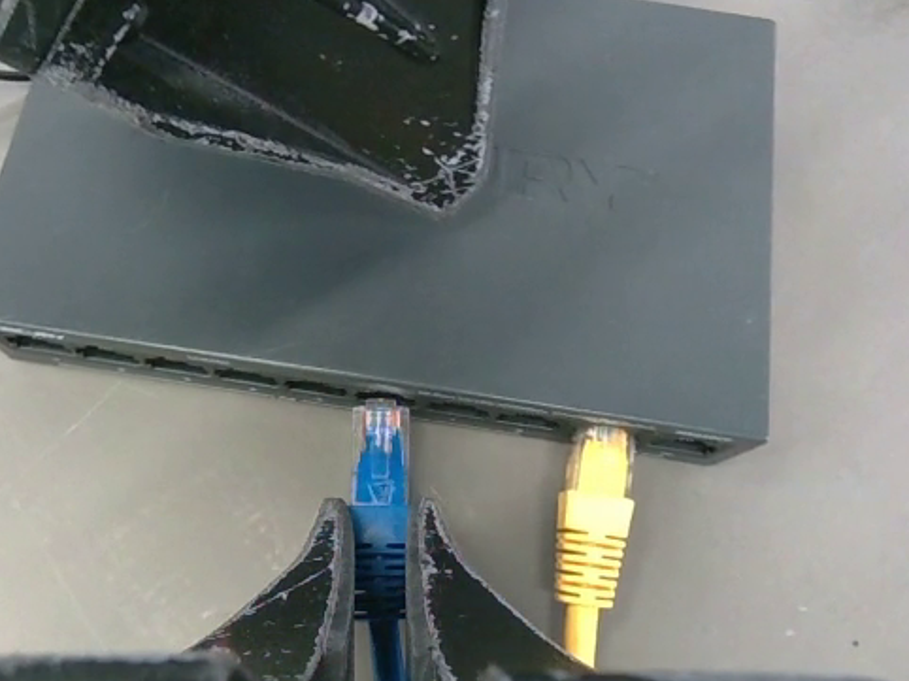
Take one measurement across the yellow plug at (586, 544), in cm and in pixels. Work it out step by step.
Real size ≈ 1.3 cm
Edges: (556, 543), (624, 547)
Size in pixels = √((624 − 556)² + (547 − 543)²) = 68 px
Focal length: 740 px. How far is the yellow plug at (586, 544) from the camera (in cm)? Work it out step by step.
Depth = focal length × real size ÷ size in pixels = 740 × 1.3 ÷ 68 = 14.1 cm
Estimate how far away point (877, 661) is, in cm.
15.4
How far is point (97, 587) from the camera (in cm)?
15.2
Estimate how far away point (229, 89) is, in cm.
9.9
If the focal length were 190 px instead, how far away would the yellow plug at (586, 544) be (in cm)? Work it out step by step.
Depth = focal length × real size ÷ size in pixels = 190 × 1.3 ÷ 68 = 3.6 cm
